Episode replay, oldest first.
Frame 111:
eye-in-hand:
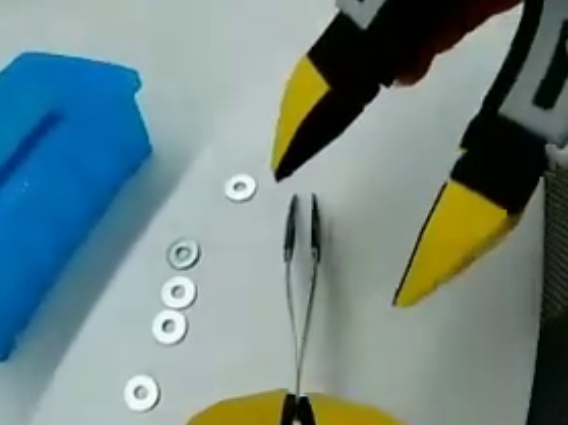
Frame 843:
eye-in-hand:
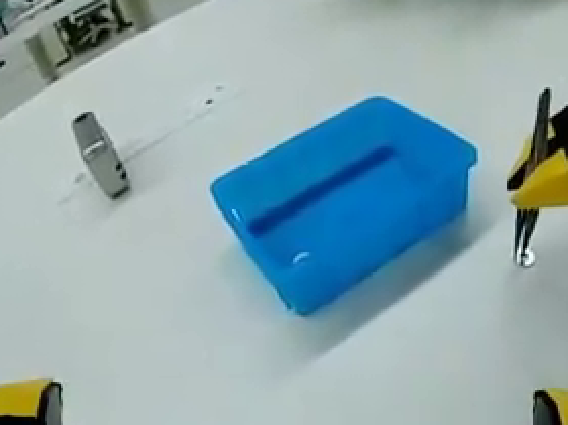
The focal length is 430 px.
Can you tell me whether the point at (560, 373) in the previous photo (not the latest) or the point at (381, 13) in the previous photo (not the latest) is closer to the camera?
The point at (381, 13) in the previous photo (not the latest).

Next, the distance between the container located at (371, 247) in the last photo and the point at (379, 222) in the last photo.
Just about 0.019 meters.

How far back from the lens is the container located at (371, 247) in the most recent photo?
The depth is 0.268 meters.

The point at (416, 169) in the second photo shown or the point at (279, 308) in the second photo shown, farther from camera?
The point at (416, 169) in the second photo shown is deeper.

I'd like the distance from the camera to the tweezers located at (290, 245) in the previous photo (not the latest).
Its depth is about 0.196 meters.

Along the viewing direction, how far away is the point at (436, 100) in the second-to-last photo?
Maybe 0.245 meters.

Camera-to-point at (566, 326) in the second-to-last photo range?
It's 0.158 meters away.

